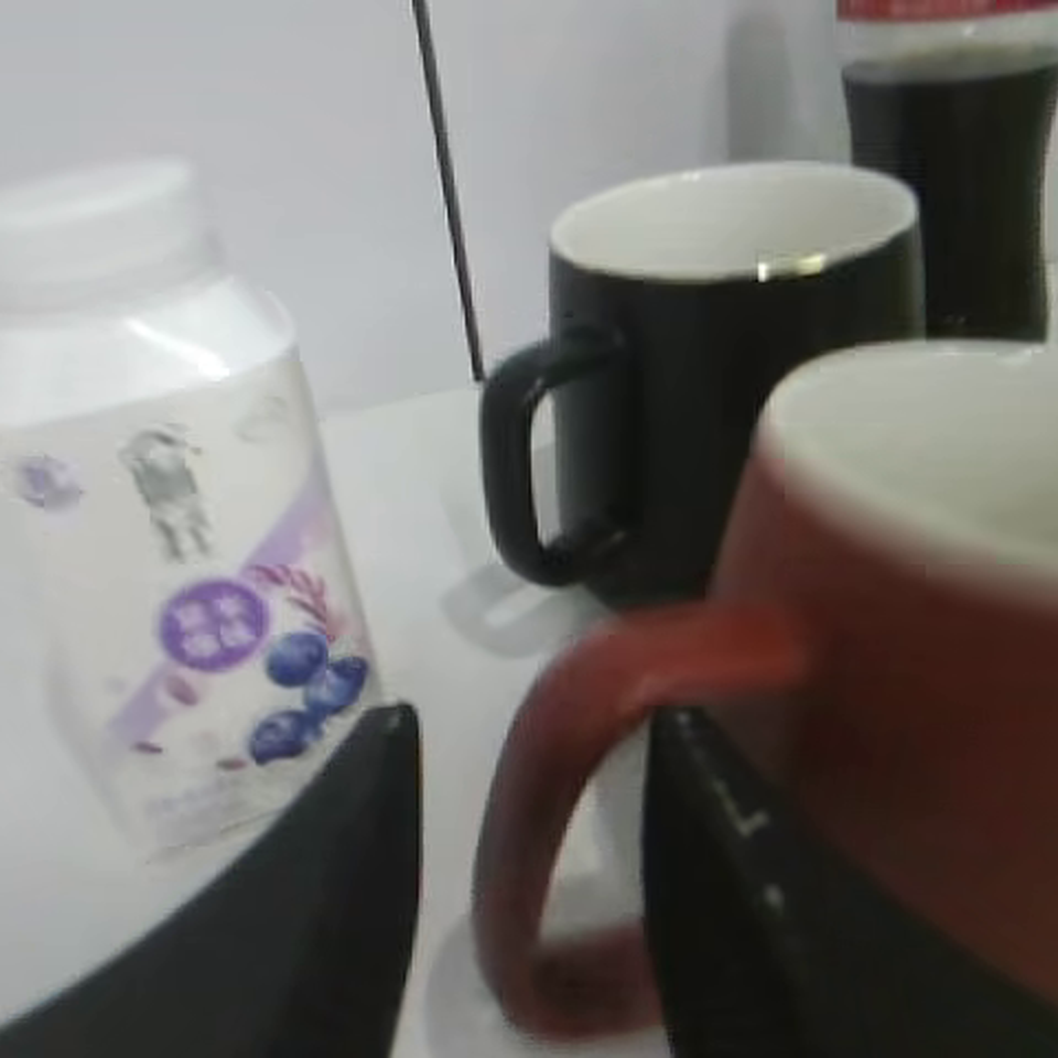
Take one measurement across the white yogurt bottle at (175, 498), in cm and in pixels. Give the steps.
Real size ≈ 5.1 cm
Edges: (29, 547), (320, 451)
Size in pixels = √((320 - 29)² + (547 - 451)²) = 306 px
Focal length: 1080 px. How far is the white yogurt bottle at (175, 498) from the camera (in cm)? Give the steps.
Distance = focal length · real size / size in pixels = 1080 · 5.1 / 306 = 18.0 cm
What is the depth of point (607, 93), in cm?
37.1
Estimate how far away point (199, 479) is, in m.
0.183
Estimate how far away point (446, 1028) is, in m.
0.174
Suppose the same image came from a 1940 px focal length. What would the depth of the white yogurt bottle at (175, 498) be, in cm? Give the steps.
Distance = focal length · real size / size in pixels = 1940 · 5.1 / 306 = 32.3 cm
